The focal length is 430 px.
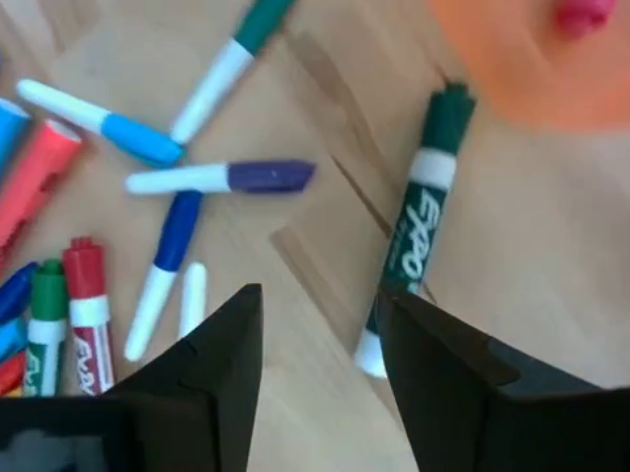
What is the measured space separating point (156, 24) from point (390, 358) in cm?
17.7

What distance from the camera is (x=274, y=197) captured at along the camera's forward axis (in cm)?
19.1

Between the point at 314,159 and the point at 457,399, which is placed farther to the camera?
the point at 314,159

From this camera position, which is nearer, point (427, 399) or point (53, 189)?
point (427, 399)

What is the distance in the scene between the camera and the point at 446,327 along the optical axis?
0.082 m

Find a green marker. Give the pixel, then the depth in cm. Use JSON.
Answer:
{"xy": [414, 243], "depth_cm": 17.6}

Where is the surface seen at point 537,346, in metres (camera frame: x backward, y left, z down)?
(-0.186, -0.094, 0.047)

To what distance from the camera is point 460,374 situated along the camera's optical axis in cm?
7.0

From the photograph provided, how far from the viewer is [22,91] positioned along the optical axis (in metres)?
0.191

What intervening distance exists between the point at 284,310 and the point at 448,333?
124mm

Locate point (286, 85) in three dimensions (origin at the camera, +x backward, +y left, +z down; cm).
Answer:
(-18.5, 1.2, -6.5)

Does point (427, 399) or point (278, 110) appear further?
point (278, 110)

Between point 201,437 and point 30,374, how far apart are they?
194mm

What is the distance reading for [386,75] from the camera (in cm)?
18.0

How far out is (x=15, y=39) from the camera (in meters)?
0.195

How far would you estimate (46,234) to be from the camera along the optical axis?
0.670ft

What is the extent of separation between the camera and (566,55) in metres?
0.172

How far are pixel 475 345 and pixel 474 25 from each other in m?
0.148
